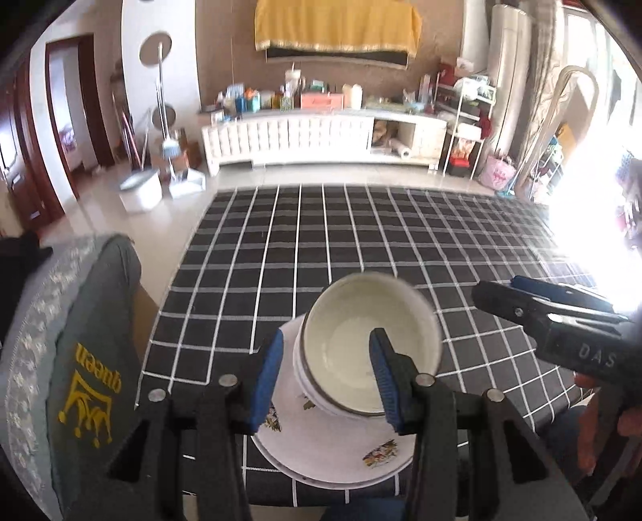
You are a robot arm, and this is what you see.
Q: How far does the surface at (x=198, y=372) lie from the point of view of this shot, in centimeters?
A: Roughly 21.6 centimeters from the viewpoint.
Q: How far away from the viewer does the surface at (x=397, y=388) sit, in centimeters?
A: The surface at (x=397, y=388) sits about 7.5 centimeters away.
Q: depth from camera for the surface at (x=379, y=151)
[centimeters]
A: It's roughly 158.1 centimeters from the lens.
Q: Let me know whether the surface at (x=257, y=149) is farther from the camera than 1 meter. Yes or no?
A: yes
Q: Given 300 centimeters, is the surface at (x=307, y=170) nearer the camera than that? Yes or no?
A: yes
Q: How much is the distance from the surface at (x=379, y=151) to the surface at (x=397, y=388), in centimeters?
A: About 178.4 centimeters apart.
